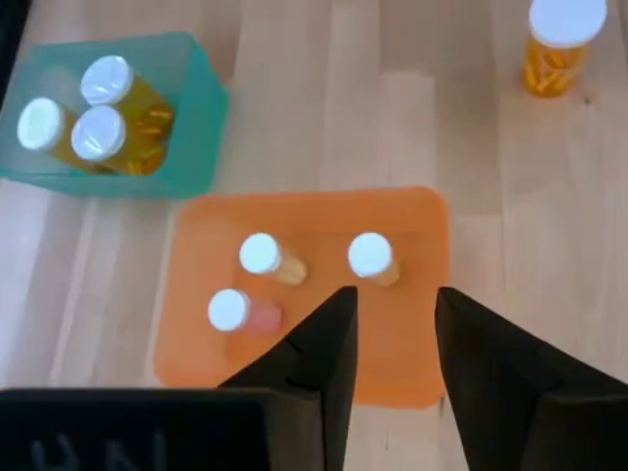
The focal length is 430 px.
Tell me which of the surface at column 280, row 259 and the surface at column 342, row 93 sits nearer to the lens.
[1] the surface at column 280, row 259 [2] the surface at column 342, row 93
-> 1
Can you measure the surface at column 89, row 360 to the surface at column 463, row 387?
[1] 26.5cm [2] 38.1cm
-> 2
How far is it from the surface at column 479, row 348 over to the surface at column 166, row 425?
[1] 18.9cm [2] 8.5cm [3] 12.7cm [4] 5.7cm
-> 4
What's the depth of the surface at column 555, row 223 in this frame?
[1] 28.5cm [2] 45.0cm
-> 1
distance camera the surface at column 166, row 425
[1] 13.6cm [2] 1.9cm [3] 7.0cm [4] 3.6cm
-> 4
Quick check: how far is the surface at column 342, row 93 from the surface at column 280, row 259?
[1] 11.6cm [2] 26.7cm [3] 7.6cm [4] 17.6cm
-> 4
